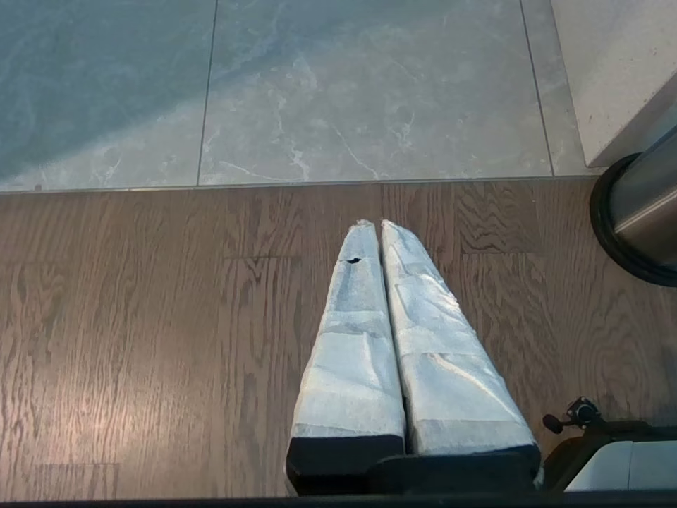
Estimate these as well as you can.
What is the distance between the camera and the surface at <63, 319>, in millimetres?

approx. 725 mm

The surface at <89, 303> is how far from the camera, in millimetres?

approx. 732 mm

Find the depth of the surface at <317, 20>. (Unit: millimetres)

approx. 923 mm

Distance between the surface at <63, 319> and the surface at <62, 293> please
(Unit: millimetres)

approx. 44 mm

